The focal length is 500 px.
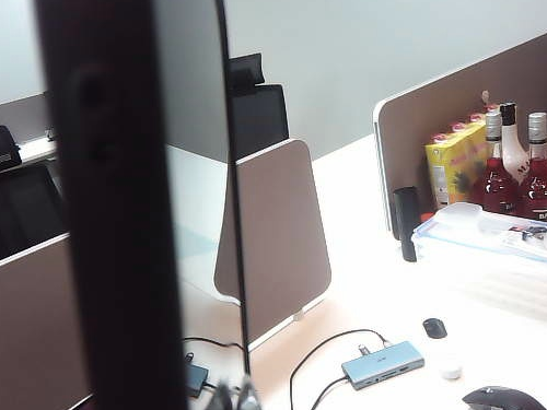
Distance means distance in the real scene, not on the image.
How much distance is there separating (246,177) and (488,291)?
47.4 centimetres

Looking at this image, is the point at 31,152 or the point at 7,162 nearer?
the point at 7,162

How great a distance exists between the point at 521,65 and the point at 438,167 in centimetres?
49.8

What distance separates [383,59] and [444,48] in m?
0.369

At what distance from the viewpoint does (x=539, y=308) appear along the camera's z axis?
83.0 cm

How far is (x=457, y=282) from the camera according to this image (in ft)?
3.075

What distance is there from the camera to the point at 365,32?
272.8 centimetres

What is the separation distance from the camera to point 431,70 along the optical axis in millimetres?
2521

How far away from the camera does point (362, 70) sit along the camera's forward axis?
2.849 metres

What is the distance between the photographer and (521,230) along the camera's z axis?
2.903ft

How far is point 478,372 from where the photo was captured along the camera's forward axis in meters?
0.760

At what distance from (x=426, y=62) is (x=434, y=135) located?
154.0 centimetres

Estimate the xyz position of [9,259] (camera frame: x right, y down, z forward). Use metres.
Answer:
(-0.332, 0.069, 0.622)

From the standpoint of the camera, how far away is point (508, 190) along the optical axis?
1.043 m

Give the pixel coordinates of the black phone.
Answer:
[125,215]

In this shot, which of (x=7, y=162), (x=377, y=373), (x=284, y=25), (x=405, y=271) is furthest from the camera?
(x=284, y=25)

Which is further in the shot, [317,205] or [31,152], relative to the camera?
[31,152]

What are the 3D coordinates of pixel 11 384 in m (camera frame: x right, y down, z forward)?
(-0.338, 0.232, 0.638)
